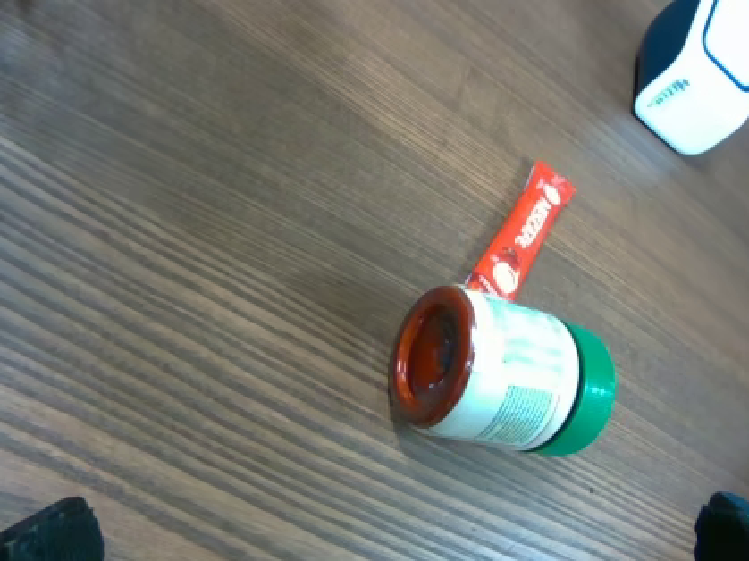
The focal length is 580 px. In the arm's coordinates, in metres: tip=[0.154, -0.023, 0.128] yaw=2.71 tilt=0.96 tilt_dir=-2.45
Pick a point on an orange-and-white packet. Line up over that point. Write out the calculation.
Orange-and-white packet: pixel (497, 276)
Where the gripper would land: (191, 537)
Error right in the image ≈ 0.144 m
Error up in the image ≈ 0.139 m
Image right, in the arm's axes = (cos(yaw), sin(yaw)) = (cos(2.71), sin(2.71)) = (-0.908, 0.418)
Image up, in the arm's axes = (-sin(yaw), cos(yaw)) = (-0.418, -0.908)
Move = error right · image right + error up · image up = 0.144 · (-0.908, 0.418) + 0.139 · (-0.418, -0.908) = (-0.189, -0.066) m
New position = tip + move = (0.154, -0.023) + (-0.189, -0.066) = (-0.035, -0.089) m
Distance to move = √((-0.189)² + (-0.066)²) = 0.200 m
Lined up before moving (within 0.02 m)? 0.200 ≥ 0.02, so no
